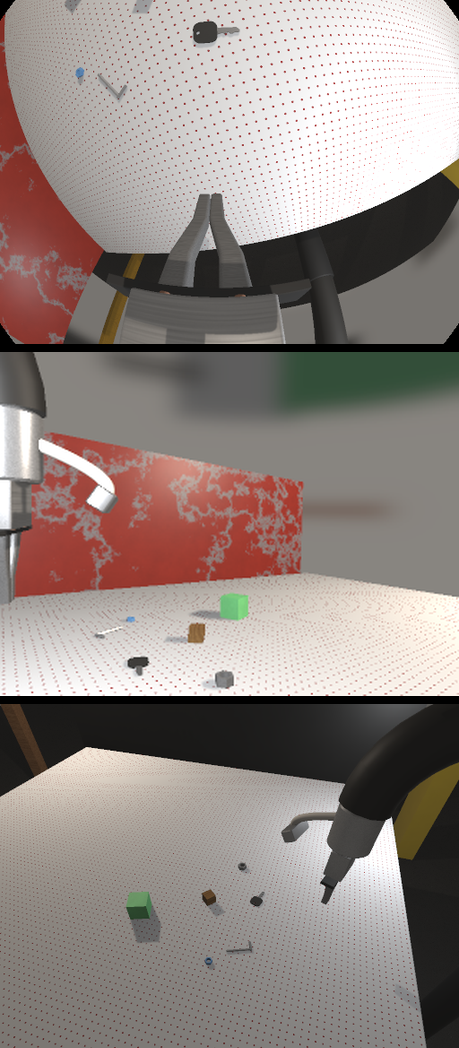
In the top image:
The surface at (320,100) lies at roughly 16.7 centimeters from the camera.
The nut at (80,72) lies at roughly 14.3 centimeters from the camera.
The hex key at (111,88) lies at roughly 16.2 centimeters from the camera.
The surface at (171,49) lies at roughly 14.6 centimeters from the camera.
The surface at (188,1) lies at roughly 11.4 centimeters from the camera.
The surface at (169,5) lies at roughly 11.5 centimeters from the camera.
